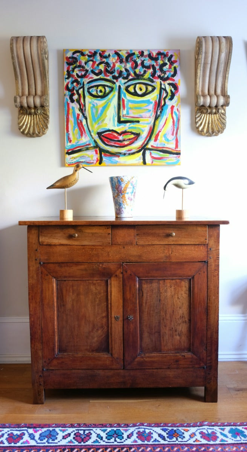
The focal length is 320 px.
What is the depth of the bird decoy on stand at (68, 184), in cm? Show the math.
Edge pixels: (82, 164), (59, 219)
True span ≈ 33.6 cm
Span in the image = sqrt((82 - 59)^2 + (219 - 164)^2) = 60 px
Distance from the camera = focal length * true span / span in the image = 320 * 33.6 / 60 = 179.2 cm
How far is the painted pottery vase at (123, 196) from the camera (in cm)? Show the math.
Edge pixels: (122, 175), (124, 218)
True span ≈ 23.6 cm
Span in the image = sqrt((124 - 122)^2 + (218 - 175)^2) = 43 px
Distance from the camera = focal length * true span / span in the image = 320 * 23.6 / 43 = 175.6 cm
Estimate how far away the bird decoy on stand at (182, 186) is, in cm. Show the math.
Edge pixels: (178, 176), (178, 220)
True span ≈ 24.9 cm
Span in the image = 220 - 176 = 44 px
Distance from the camera = focal length * true span / span in the image = 320 * 24.9 / 44 = 181.1 cm
